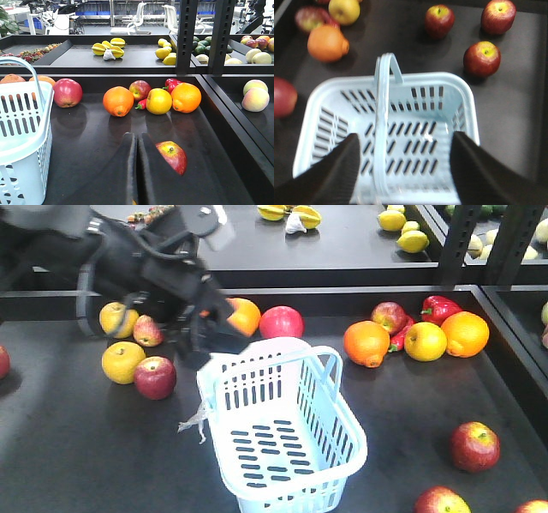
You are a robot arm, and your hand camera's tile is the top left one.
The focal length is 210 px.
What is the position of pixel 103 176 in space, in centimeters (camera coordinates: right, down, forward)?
(-1.2, 2.8, 7.3)

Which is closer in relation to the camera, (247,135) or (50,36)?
(247,135)

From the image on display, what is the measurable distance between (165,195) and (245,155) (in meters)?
0.428

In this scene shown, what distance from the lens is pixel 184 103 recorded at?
0.647 meters

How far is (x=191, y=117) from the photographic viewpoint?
25.97 inches

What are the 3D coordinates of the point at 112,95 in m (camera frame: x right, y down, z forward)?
(-0.078, -0.001, 0.635)

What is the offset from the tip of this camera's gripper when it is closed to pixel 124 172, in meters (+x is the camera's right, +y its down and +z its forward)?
(-0.005, -0.002, -0.044)

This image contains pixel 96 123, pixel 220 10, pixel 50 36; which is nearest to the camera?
pixel 96 123

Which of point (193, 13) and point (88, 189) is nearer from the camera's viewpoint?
point (88, 189)

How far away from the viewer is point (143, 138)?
10.7cm

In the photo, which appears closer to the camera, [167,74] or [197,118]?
[197,118]

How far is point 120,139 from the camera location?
562 mm

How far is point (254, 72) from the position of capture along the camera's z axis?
0.898 metres

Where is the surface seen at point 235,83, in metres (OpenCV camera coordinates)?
(0.363, -0.046, 0.795)

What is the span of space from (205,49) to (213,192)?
0.991 meters

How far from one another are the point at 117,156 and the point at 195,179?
0.402 m

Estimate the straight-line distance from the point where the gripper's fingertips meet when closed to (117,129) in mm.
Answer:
492

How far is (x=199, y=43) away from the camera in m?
1.345

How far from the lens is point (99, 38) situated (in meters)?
1.499

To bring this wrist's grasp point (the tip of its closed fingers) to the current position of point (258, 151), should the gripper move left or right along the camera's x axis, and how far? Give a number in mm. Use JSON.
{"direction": "right", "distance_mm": 231}

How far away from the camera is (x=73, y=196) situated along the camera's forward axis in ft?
0.198

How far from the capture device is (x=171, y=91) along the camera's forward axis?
73.1cm

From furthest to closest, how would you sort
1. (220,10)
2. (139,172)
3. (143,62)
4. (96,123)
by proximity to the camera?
(143,62) → (220,10) → (96,123) → (139,172)

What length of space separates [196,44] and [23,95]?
1048 millimetres

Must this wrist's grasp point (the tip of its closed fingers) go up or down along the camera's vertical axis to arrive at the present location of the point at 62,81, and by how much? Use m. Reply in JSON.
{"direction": "up", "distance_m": 0.075}

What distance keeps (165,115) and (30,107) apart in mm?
382

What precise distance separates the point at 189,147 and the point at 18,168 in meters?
0.375
